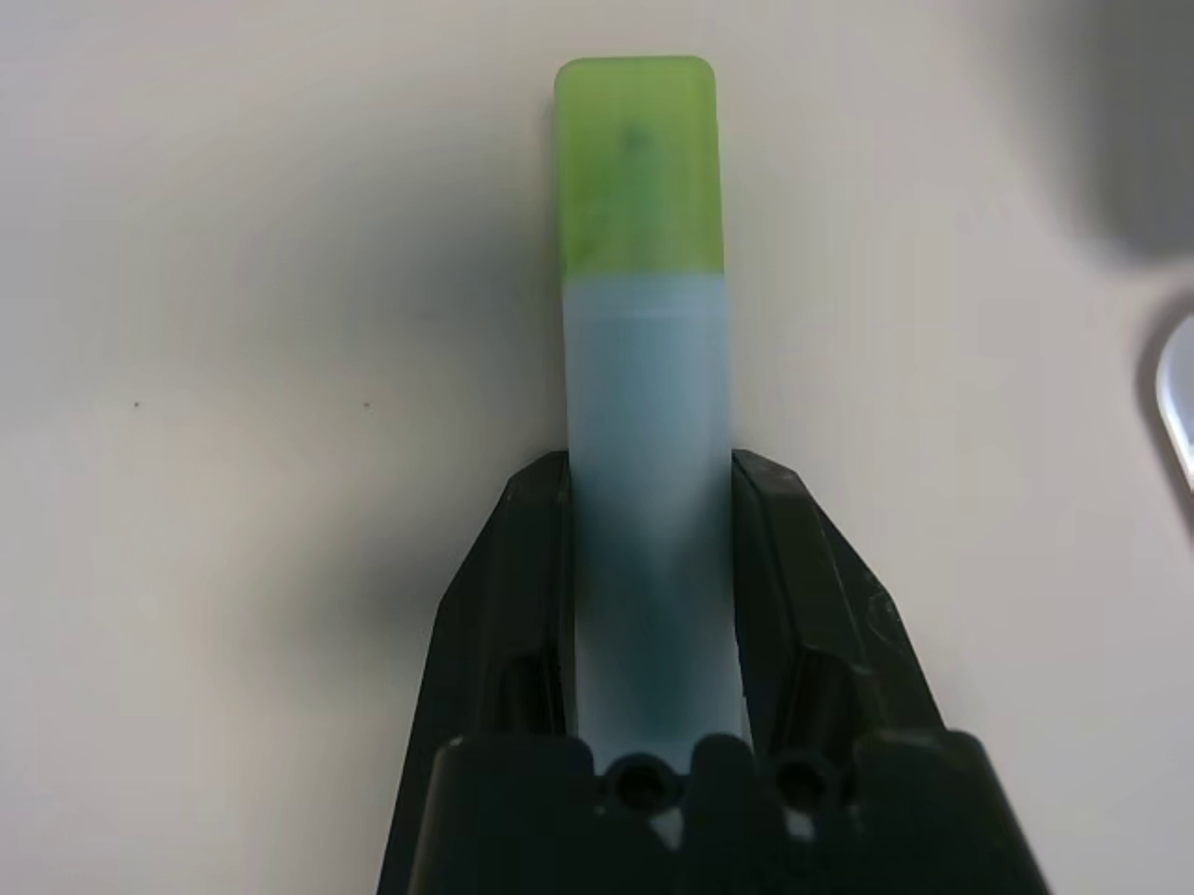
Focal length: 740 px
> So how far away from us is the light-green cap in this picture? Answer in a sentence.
From the viewpoint of this photo, the light-green cap is 10.6 cm away.
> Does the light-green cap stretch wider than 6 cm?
no
